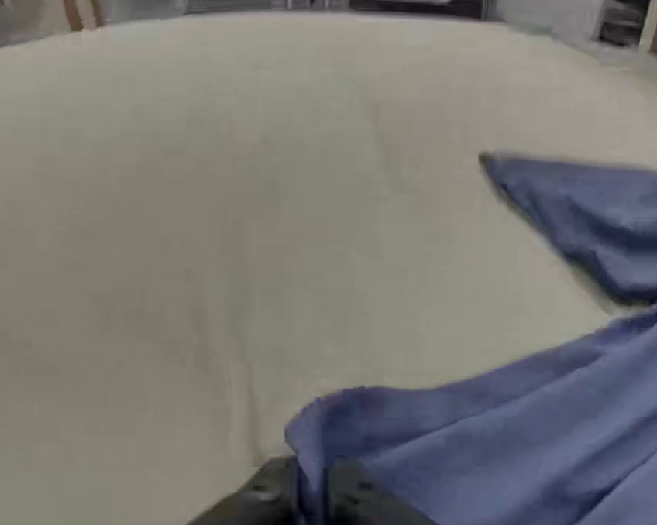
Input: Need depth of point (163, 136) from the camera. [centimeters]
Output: That's 33 cm.
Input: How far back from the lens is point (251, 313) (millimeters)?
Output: 204 mm.
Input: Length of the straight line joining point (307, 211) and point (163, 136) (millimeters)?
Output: Best guess: 154 mm.
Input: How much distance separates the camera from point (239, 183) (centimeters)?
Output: Around 28 cm.
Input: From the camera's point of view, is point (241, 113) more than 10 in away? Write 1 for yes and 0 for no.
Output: 1
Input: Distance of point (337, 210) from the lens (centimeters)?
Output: I'd estimate 27 cm.
